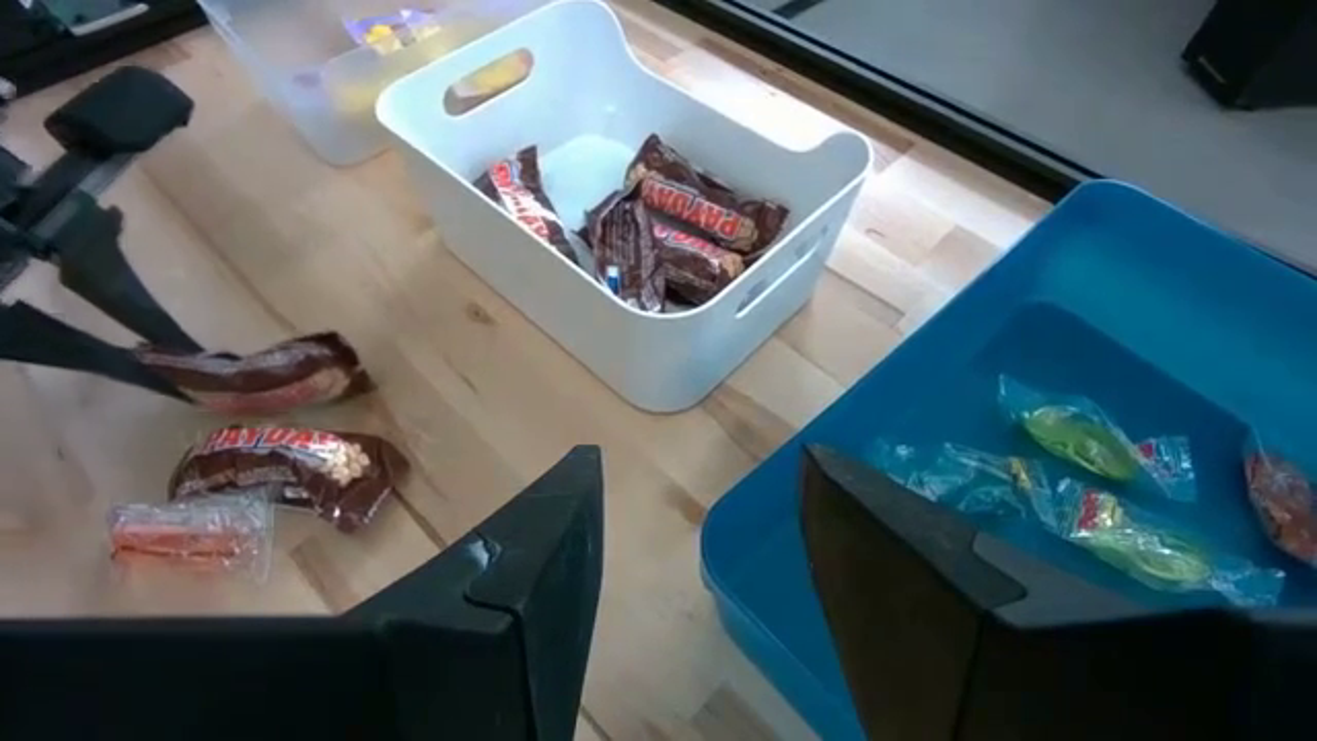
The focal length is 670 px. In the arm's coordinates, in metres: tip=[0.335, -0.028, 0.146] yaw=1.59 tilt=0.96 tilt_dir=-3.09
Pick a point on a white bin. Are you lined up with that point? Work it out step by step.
White bin: pixel (591, 101)
Where the gripper would land if lowered vertically: (709, 668)
Gap right in the picture ≈ -0.056 m
Gap up in the picture ≈ 0.300 m
Picture right, in the arm's axes = (cos(yaw), sin(yaw)) = (cos(1.59), sin(1.59)) = (-0.019, 1.000)
Picture up, in the arm's axes = (-sin(yaw), cos(yaw)) = (-1.000, -0.019)
Move = gap right * picture right + gap up * picture up = -0.056 * (-0.019, 1.000) + 0.300 * (-1.000, -0.019) = (-0.299, -0.062) m
Target = tip + move = (0.335, -0.028) + (-0.299, -0.062) = (0.036, -0.090) m
Length of the move = sqrt((-0.299)^2 + (-0.062)^2) = 0.305 m
Lined up (within 0.02 m)? 0.305 >= 0.02, so no
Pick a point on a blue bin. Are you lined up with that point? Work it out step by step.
Blue bin: pixel (1132, 311)
Where the gripper would land if lowered vertically: (709, 668)
Gap right in the picture ≈ 0.202 m
Gap up in the picture ≈ 0.149 m
Picture right, in the arm's axes = (cos(yaw), sin(yaw)) = (cos(1.59), sin(1.59)) = (-0.019, 1.000)
Picture up, in the arm's axes = (-sin(yaw), cos(yaw)) = (-1.000, -0.019)
Move = gap right * picture right + gap up * picture up = 0.202 * (-0.019, 1.000) + 0.149 * (-1.000, -0.019) = (-0.153, 0.199) m
Target = tip + move = (0.335, -0.028) + (-0.153, 0.199) = (0.182, 0.171) m
Length of the move = sqrt((-0.153)^2 + 0.199^2) = 0.251 m
Lined up (within 0.02 m)? 0.251 >= 0.02, so no
